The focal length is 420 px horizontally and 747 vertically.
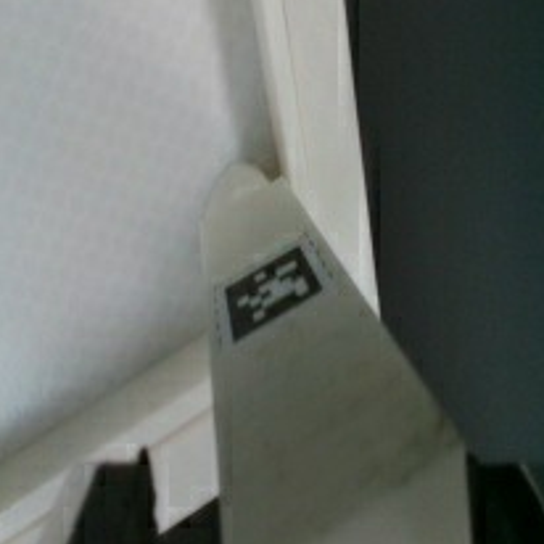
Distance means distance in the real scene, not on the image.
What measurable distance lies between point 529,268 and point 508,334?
0.02m

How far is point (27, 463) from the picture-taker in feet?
0.55

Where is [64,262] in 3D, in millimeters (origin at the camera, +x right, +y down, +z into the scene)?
(-81, -2, 166)

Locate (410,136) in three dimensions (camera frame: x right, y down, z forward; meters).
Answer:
(0.063, -0.035, 0.188)

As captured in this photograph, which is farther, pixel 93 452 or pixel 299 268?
pixel 93 452

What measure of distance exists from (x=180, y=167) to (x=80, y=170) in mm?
37

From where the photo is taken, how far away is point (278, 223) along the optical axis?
0.12 meters

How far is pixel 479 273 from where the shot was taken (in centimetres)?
20.7

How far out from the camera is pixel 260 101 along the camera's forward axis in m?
0.17

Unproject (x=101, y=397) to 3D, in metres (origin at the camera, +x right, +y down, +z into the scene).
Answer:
(-0.072, 0.030, 0.178)

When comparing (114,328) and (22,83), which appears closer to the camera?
(22,83)

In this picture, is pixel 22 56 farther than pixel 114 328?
No

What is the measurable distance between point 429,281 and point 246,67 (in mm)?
106

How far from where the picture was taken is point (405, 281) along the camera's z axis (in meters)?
0.20

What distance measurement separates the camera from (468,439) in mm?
224

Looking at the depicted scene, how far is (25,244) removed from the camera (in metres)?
0.16

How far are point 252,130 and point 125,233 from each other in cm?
5.6

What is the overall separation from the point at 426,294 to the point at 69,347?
161mm

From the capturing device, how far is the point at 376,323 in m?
0.07

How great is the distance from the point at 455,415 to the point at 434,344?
1.14 inches

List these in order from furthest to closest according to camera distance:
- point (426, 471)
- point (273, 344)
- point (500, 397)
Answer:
1. point (500, 397)
2. point (273, 344)
3. point (426, 471)

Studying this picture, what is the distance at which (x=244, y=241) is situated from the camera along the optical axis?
0.12m

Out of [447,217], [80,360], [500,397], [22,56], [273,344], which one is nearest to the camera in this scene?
[273,344]
